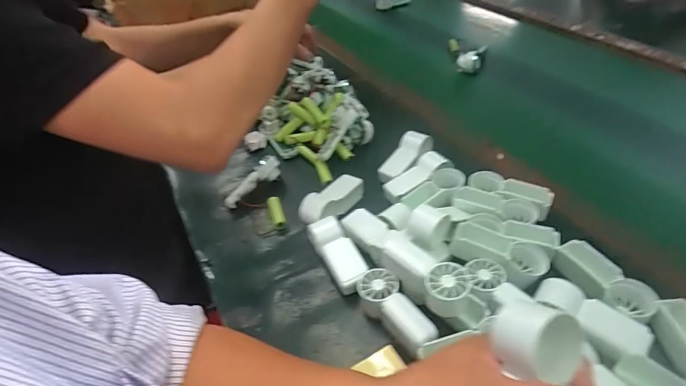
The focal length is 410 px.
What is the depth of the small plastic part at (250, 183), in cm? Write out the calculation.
Endpoints: (225, 206), (279, 160)
True size ≈ 9.7 cm
Size in the image = √((279 − 225)² + (206 − 160)²) = 71 px
Depth = focal length × true size / size in the image = 410 × 9.7 / 71 = 56.0 cm
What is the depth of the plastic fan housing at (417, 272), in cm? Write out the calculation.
Endpoints: (395, 233), (425, 304)
True size ≈ 7.4 cm
Size in the image = √((425 − 395)² + (304 − 233)²) = 77 px
Depth = focal length × true size / size in the image = 410 × 7.4 / 77 = 39.4 cm
